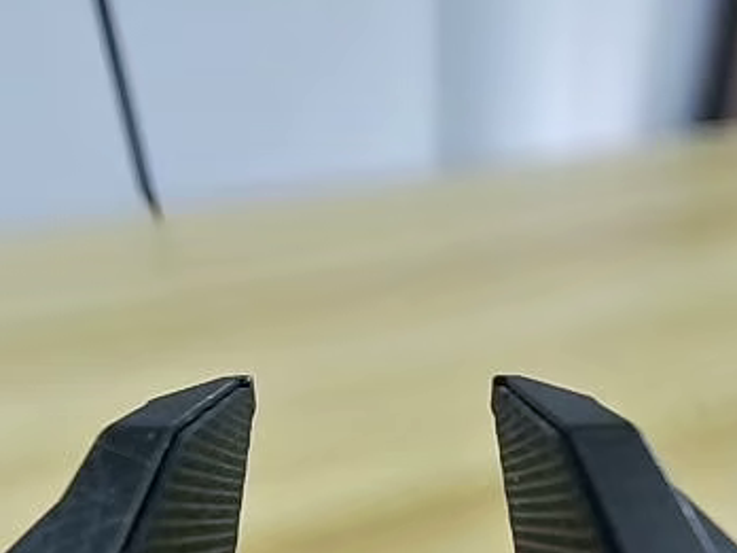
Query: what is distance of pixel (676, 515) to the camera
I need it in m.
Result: It's roughly 0.059 m from the lens.
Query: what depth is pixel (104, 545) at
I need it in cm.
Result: Around 5.7 cm.
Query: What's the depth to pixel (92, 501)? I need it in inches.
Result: Around 2.5 in.
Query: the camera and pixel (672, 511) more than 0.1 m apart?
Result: no
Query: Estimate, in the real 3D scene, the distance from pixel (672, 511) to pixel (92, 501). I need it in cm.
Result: I get 5.7 cm.
